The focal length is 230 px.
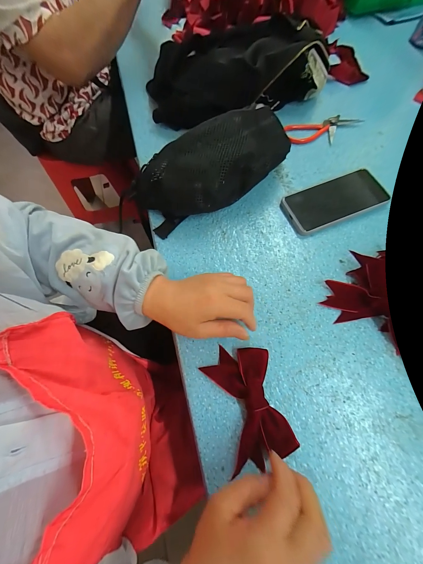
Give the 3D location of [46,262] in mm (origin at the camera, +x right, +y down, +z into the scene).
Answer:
(-197, -23, 272)

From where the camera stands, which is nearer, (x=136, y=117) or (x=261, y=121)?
(x=261, y=121)

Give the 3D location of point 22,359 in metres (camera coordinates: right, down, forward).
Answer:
(-0.149, 0.061, 0.179)

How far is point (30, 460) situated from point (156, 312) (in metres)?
0.153

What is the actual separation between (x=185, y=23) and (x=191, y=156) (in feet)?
1.689

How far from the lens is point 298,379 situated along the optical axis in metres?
0.285

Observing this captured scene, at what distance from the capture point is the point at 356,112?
1.507 ft

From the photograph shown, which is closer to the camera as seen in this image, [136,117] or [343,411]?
[343,411]

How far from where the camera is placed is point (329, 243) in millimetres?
354

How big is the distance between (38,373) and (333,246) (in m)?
0.391

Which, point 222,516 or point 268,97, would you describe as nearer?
point 222,516

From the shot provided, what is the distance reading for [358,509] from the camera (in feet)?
0.783

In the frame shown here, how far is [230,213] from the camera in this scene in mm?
380

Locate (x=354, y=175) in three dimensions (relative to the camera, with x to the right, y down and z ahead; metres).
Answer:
(0.239, -0.178, 0.381)

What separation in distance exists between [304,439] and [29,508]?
256mm

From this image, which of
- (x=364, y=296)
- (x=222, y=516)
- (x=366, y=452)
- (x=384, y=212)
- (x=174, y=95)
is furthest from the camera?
(x=174, y=95)

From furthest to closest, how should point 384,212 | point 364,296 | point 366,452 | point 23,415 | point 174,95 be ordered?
point 174,95
point 384,212
point 364,296
point 366,452
point 23,415

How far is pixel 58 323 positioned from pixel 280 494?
24.7cm

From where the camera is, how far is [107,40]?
0.409 m

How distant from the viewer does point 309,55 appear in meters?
0.397

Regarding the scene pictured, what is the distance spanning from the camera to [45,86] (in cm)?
54.3

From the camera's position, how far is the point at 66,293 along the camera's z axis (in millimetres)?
285

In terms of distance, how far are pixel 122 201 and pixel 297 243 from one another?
2.460ft
